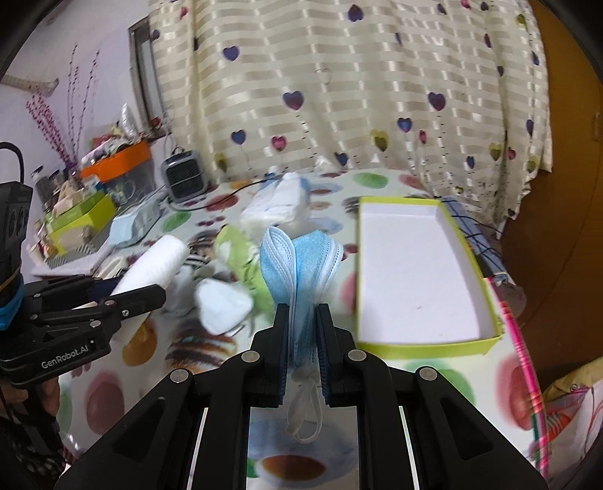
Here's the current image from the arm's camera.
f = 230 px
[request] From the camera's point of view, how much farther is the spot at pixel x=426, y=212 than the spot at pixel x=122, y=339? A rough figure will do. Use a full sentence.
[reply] Relative to the camera, the spot at pixel x=426, y=212 is deeper than the spot at pixel x=122, y=339 by 9 inches.
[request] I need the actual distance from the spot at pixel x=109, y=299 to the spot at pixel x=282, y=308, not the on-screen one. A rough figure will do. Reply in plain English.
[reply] Straight-line distance, the spot at pixel x=109, y=299 to the spot at pixel x=282, y=308: 5 inches.
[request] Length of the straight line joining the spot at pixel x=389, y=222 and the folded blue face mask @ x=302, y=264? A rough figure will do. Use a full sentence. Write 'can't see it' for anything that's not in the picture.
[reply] distance from the spot at pixel x=389, y=222 to the folded blue face mask @ x=302, y=264 is roughly 12 inches
